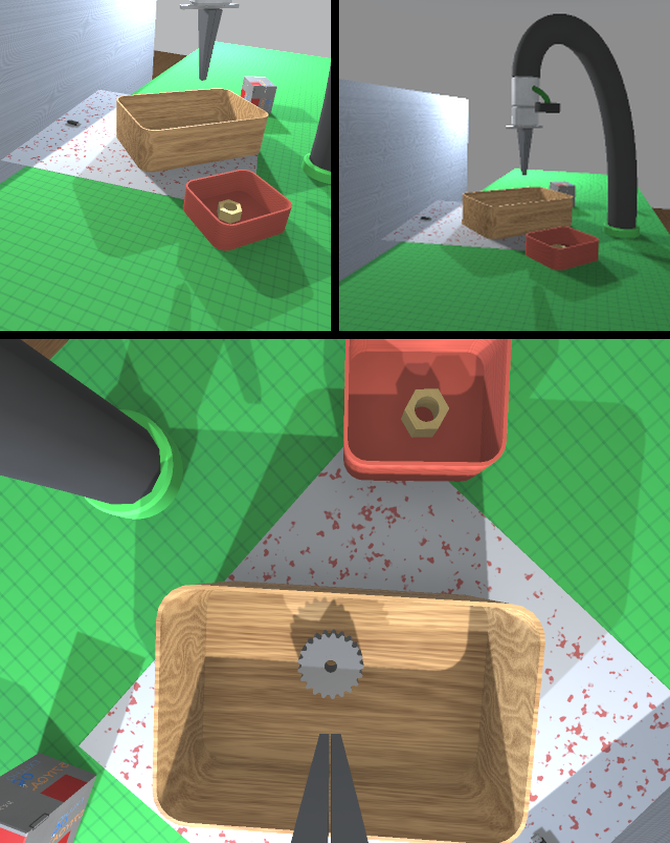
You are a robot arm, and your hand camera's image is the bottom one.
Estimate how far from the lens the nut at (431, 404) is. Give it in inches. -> 10.9 in
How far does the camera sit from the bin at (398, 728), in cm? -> 30.4 cm
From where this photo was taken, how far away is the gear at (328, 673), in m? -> 0.281 m
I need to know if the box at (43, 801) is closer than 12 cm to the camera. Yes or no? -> No
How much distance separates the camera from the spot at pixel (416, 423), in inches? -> 10.6 in
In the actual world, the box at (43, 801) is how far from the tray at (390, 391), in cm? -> 45.9 cm
